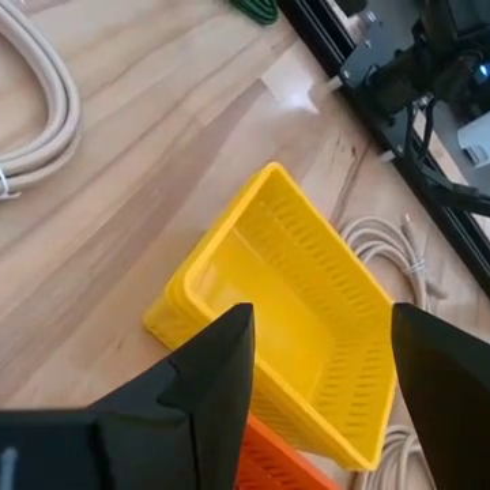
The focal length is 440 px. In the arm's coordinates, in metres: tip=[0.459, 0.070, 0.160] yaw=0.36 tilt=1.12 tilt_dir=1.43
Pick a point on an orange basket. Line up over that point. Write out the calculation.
Orange basket: at (275, 468)
Where the gripper would land: (70, 418)
Gap right in the image: about 0.082 m
Gap up in the image: about -0.019 m
Image right, in the arm's axes = (cos(yaw), sin(yaw)) = (cos(0.36), sin(0.36)) = (0.936, 0.352)
Image up, in the arm's axes = (-sin(yaw), cos(yaw)) = (-0.352, 0.936)
Move = gap right * image right + gap up * image up = 0.082 * (0.936, 0.352) + (-0.019) * (-0.352, 0.936) = (0.083, 0.011) m
New position = tip + move = (0.459, 0.070) + (0.083, 0.011) = (0.542, 0.081) m
Length of the move = sqrt(0.083^2 + 0.011^2) = 0.084 m
Lined up already (within 0.02 m)? 0.084 >= 0.02, so no
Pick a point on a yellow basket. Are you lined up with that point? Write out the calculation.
Yellow basket: at (272, 259)
Where the gripper would land: (70, 418)
Gap right in the image: about 0.101 m
Gap up in the image: about 0.117 m
Image right, in the arm's axes = (cos(yaw), sin(yaw)) = (cos(0.36), sin(0.36)) = (0.936, 0.352)
Image up, in the arm's axes = (-sin(yaw), cos(yaw)) = (-0.352, 0.936)
Move = gap right * image right + gap up * image up = 0.101 * (0.936, 0.352) + 0.117 * (-0.352, 0.936) = (0.053, 0.145) m
New position = tip + move = (0.459, 0.070) + (0.053, 0.145) = (0.512, 0.215) m
Length of the move = sqrt(0.053^2 + 0.145^2) = 0.154 m
Lined up (within 0.02 m)? 0.154 >= 0.02, so no
